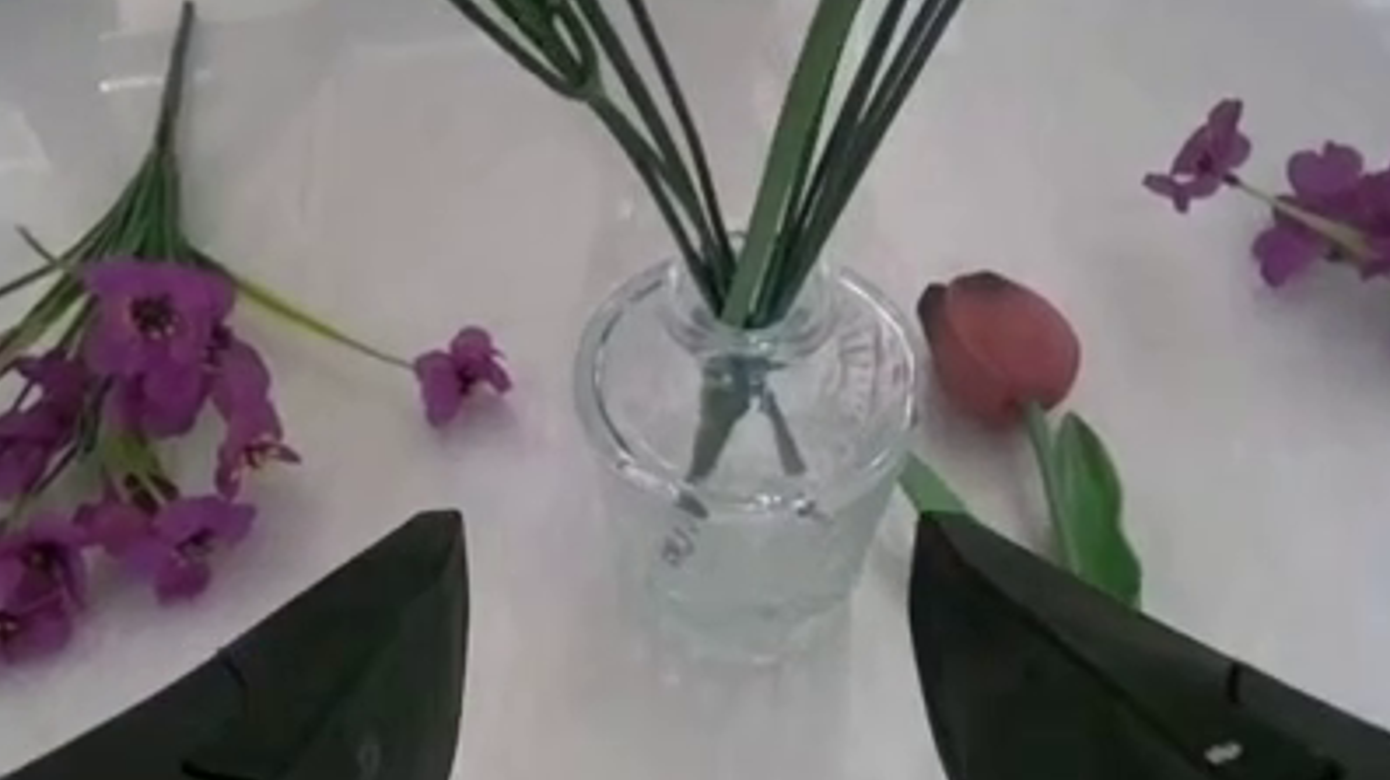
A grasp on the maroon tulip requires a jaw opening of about three centimetres.
